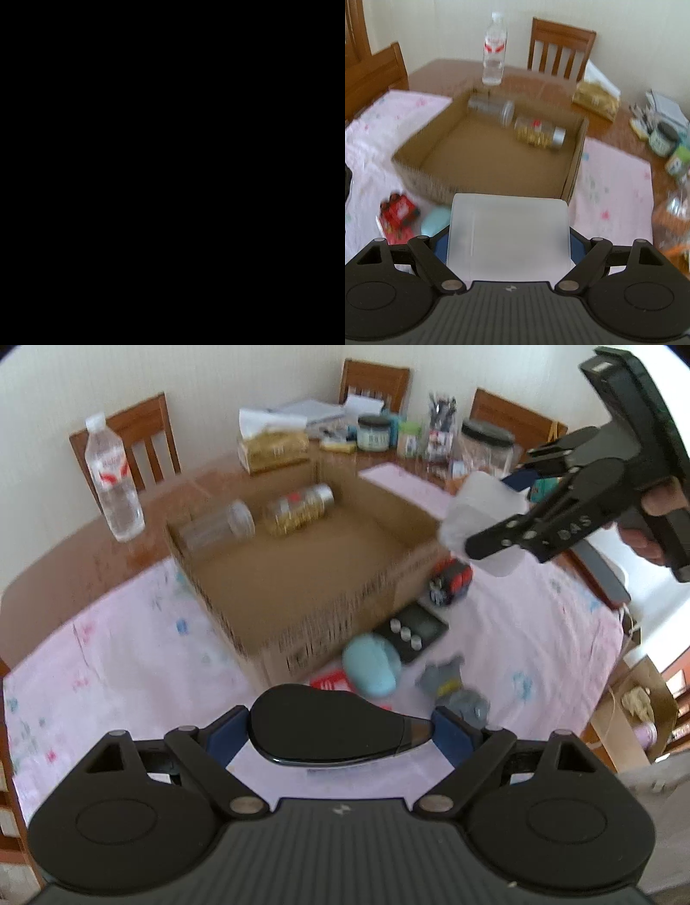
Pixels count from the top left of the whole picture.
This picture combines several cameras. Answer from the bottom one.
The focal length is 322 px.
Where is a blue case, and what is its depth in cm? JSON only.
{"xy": [370, 666], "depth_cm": 27.8}
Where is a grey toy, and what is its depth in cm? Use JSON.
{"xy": [457, 694], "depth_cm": 24.2}
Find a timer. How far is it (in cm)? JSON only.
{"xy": [412, 628], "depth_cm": 32.0}
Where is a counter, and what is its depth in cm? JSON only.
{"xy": [108, 642], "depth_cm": 30.3}
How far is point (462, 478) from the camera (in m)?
0.485
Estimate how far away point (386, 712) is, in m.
0.137
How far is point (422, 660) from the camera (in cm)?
30.5
